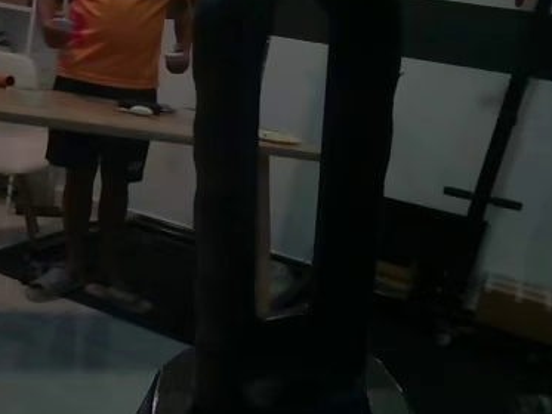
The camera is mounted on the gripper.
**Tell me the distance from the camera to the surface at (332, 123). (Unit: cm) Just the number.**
7.0

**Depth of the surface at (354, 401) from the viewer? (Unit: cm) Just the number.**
7.4

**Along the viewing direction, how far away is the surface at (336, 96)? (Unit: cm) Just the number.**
7.0

